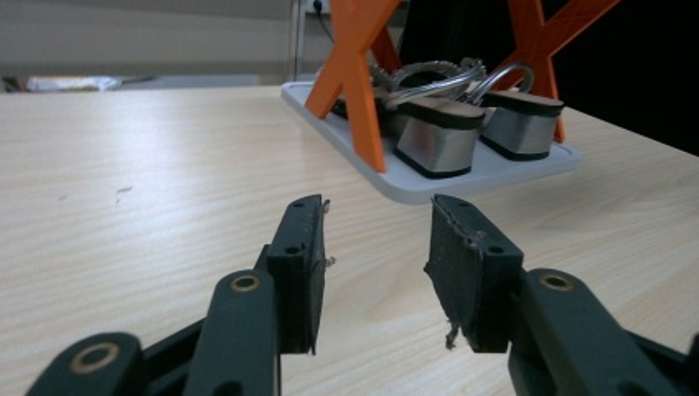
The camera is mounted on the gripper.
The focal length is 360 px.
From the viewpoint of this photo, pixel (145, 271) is 17.5 centimetres away.
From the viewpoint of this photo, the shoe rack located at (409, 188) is 25.6 centimetres away.
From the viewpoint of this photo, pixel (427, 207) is 26.0 centimetres away.
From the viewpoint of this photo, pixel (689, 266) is 24.5 centimetres away.
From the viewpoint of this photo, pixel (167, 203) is 22.2 centimetres away.
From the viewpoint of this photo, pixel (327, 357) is 15.0 centimetres away.
